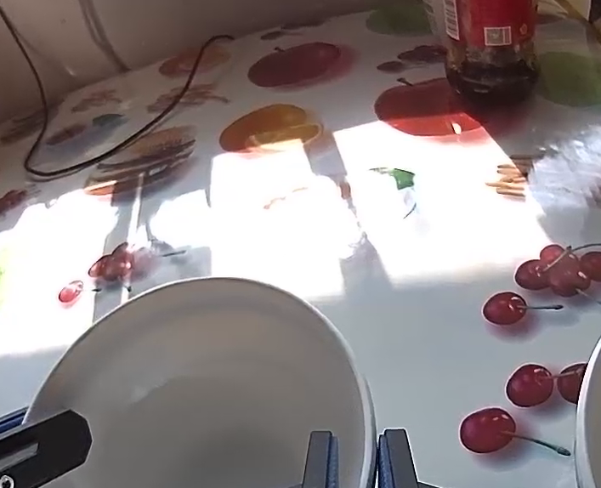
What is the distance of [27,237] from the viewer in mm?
358

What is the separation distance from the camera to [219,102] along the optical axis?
422 millimetres

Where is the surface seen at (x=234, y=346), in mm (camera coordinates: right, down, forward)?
(-21, 32, 160)

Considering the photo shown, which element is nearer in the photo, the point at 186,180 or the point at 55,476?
the point at 55,476

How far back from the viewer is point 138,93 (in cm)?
49.4

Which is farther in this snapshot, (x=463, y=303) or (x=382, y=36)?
(x=382, y=36)

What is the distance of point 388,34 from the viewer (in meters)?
0.447

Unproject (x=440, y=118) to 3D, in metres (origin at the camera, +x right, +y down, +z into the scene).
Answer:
(0.089, -0.083, 0.324)

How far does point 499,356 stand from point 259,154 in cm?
21.2

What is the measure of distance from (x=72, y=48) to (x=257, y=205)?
0.408 m

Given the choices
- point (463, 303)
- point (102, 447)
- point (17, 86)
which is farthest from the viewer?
point (17, 86)

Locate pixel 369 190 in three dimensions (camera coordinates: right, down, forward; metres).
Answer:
(0.038, -0.030, 0.288)

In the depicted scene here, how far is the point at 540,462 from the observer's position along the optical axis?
15.8 centimetres

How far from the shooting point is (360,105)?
35.9 centimetres

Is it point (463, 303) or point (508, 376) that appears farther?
point (463, 303)

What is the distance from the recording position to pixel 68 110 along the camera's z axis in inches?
20.84

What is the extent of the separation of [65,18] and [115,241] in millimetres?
368

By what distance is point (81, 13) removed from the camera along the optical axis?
520 millimetres

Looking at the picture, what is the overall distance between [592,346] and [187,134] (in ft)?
1.051

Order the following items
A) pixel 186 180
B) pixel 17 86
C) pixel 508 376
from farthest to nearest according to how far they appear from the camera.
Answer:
pixel 17 86, pixel 186 180, pixel 508 376

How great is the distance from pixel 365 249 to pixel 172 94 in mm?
294

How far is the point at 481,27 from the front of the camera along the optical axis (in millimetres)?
289

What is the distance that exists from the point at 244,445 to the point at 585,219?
192 millimetres
